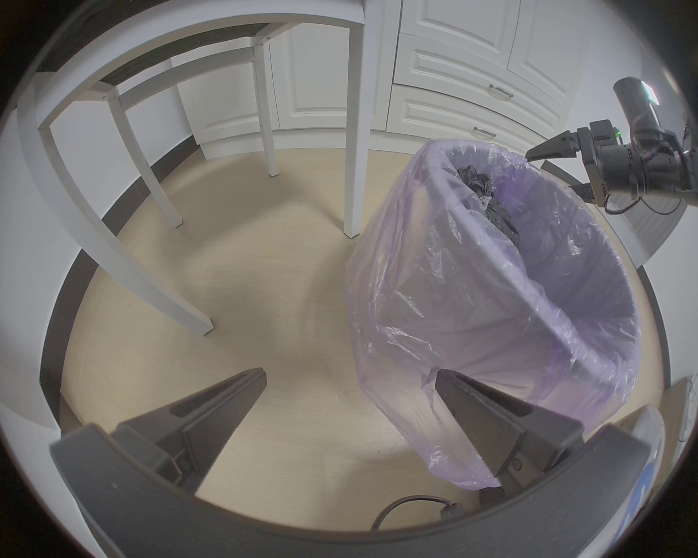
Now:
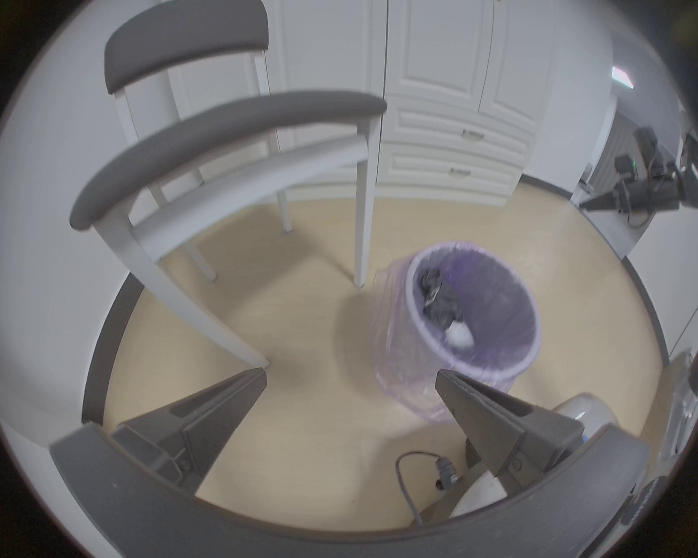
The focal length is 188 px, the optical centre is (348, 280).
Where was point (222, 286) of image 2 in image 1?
[185, 232]
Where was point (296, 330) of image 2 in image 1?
[255, 285]
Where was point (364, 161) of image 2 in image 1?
[359, 27]
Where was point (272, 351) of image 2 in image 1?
[220, 311]
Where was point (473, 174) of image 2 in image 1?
[498, 138]
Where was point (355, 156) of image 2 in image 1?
[343, 14]
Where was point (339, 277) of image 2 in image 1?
[325, 223]
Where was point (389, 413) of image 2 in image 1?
[374, 421]
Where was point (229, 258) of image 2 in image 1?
[201, 203]
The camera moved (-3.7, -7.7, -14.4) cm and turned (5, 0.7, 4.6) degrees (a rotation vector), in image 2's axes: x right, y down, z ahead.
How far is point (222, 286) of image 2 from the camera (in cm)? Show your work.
In image 1: (185, 232)
Lens distortion: too large to triangulate
Estimated depth ≈ 54.1 cm
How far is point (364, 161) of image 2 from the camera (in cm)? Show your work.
In image 1: (359, 27)
Lens distortion: too large to triangulate
Estimated depth ≈ 27.1 cm
